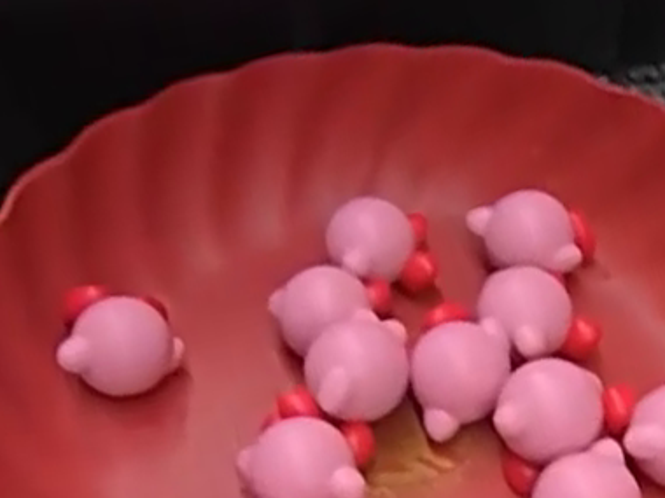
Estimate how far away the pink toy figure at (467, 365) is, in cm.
34.5
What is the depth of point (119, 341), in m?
0.34
